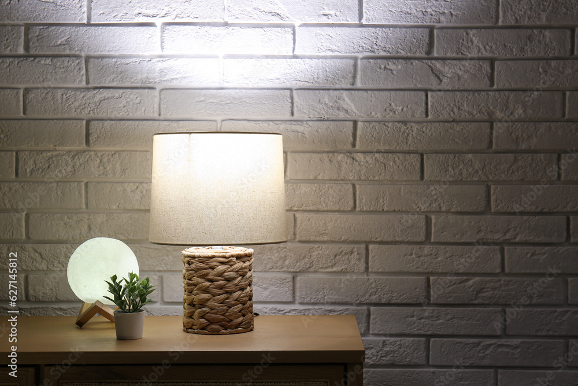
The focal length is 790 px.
The distance between the lens and the potted plant at column 129, row 304 is 1.52 m.
In the real scene, the woven wicker lamp base at column 217, row 290 and the glowing moon lamp at column 96, row 272 are separated by 0.26 m, point to point.
Straight-line distance, the table lamp at column 217, row 218 to the brick at column 503, row 42: 0.77 m.
